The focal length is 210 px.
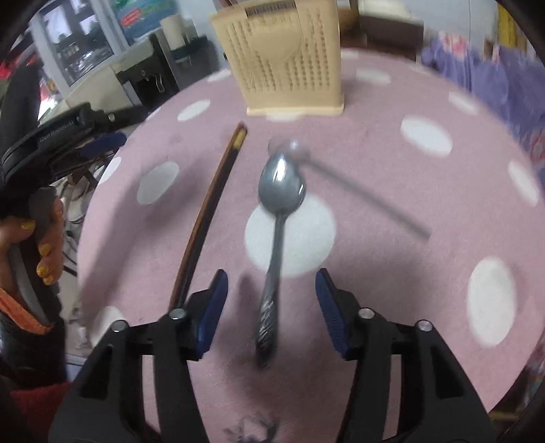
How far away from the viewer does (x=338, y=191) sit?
167 millimetres

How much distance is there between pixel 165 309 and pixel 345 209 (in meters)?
0.164

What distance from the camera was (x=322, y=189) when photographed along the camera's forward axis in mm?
171

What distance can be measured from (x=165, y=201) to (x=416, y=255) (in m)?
0.241

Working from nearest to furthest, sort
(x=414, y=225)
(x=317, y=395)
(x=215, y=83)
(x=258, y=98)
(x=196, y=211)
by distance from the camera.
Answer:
(x=317, y=395) → (x=414, y=225) → (x=196, y=211) → (x=258, y=98) → (x=215, y=83)

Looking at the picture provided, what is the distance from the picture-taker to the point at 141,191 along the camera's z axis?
23.4 centimetres

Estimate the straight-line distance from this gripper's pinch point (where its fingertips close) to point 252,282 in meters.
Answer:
0.021

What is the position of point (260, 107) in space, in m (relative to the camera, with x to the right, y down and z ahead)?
(-0.016, -0.152, 0.254)

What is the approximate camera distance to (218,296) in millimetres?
100

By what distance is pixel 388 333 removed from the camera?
0.202ft

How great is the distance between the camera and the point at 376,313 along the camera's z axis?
7.3cm

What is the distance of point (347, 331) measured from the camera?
6.9 cm

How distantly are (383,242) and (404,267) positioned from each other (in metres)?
0.025

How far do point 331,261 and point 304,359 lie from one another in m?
0.068

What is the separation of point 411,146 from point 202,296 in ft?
0.760

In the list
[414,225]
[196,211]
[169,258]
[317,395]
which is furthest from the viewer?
[196,211]

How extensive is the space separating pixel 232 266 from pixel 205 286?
1.03 inches

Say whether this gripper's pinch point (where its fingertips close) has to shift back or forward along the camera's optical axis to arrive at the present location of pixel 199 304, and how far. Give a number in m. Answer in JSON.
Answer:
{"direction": "back", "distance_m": 0.045}

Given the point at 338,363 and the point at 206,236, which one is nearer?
the point at 338,363

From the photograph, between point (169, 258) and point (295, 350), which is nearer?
point (295, 350)

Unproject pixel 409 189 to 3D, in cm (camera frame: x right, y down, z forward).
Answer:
(11.9, -2.6, 15.2)

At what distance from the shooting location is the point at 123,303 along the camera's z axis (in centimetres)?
15.1

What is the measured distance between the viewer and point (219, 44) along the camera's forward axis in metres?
0.720

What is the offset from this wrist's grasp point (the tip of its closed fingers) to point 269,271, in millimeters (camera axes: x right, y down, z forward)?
(-3, -1, 13)

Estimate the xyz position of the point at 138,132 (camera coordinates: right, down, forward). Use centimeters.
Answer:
(-30.0, -19.7, 36.9)

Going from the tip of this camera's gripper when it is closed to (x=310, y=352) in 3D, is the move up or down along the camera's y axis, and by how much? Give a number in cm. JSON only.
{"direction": "down", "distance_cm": 4.5}

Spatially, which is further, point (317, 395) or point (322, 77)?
point (322, 77)
